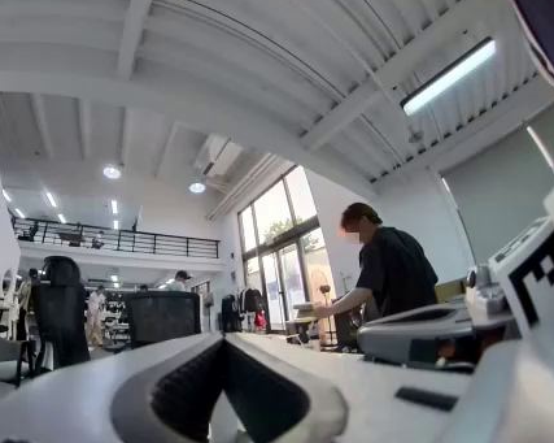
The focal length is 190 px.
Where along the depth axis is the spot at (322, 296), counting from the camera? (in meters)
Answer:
Roughly 4.24 m from the viewpoint.
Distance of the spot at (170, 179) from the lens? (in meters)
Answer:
About 5.99 m.
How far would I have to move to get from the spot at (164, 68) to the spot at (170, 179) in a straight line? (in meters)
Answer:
Roughly 5.54 m.
